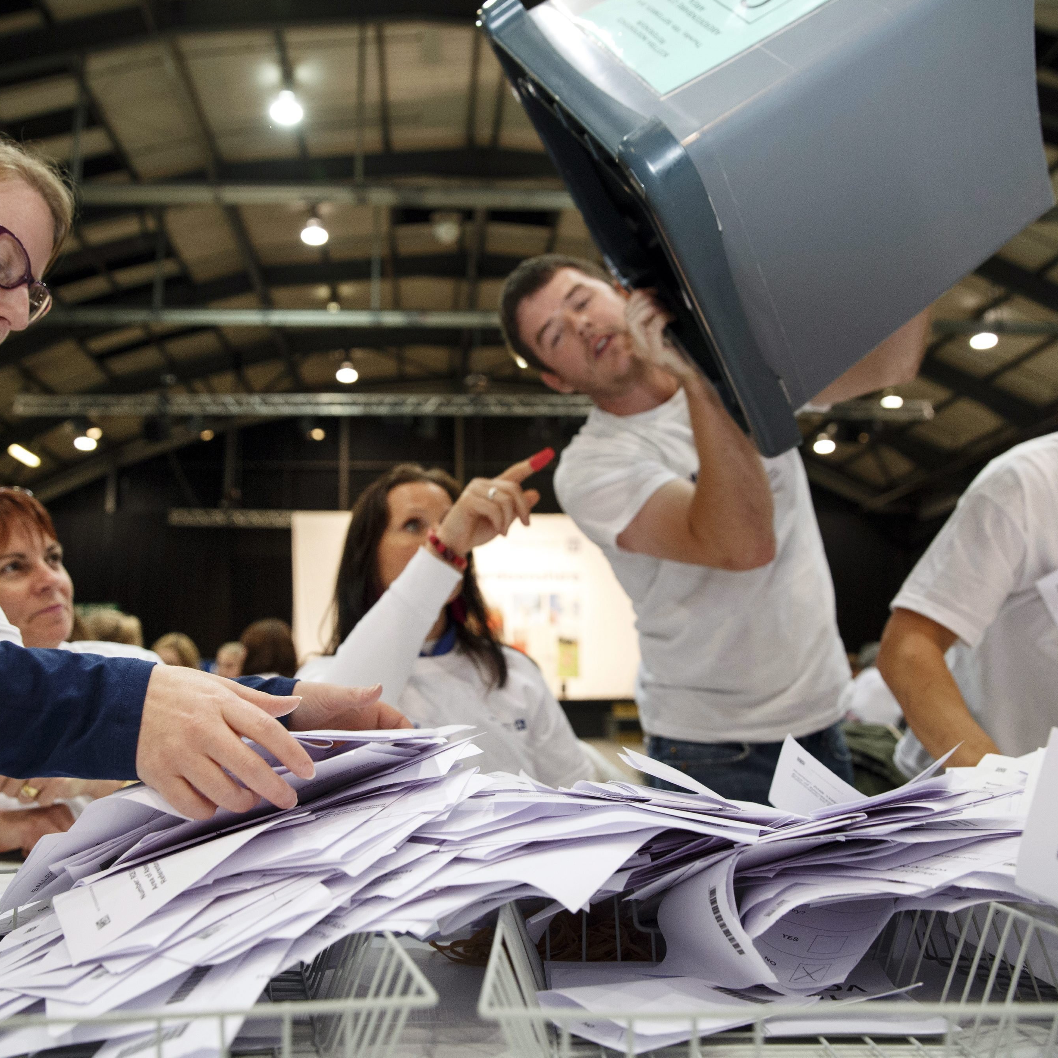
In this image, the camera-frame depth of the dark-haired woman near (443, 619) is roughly 7.3 ft.
